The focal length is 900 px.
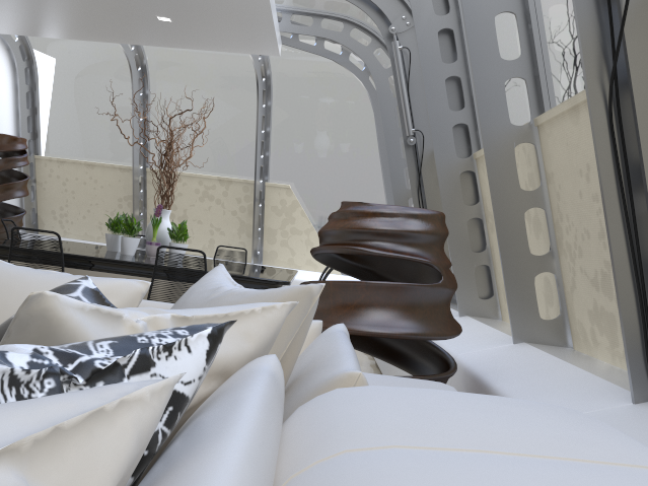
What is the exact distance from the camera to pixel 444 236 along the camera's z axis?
333 centimetres

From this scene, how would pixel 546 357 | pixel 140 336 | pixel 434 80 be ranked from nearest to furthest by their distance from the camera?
pixel 140 336, pixel 546 357, pixel 434 80

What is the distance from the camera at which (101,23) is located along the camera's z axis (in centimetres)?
877

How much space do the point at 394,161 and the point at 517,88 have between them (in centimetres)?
415

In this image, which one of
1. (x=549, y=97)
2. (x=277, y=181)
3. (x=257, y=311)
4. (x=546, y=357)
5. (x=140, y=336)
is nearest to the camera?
(x=140, y=336)

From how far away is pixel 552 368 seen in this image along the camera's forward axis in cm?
329

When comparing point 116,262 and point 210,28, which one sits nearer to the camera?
point 116,262

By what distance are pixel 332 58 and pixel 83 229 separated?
4139mm

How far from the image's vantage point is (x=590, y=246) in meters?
3.52

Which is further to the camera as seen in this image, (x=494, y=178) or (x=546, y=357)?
(x=494, y=178)

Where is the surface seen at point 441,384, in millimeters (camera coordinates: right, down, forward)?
(359, 430, 2724)

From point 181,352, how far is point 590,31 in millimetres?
1833

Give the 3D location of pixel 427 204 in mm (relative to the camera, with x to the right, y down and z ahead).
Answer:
(811, -301, 7049)

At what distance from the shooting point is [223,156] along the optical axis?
10915 millimetres

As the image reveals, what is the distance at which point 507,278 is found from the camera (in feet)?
13.3

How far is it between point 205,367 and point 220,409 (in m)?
0.12

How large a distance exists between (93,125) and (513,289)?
326 inches

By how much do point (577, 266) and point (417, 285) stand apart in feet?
3.04

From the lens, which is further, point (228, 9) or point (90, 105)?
point (90, 105)

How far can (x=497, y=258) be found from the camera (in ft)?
17.6

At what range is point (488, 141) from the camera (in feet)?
13.3

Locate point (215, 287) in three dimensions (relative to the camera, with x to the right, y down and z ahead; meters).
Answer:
(-0.24, 0.10, 1.99)

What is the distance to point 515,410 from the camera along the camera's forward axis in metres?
1.26
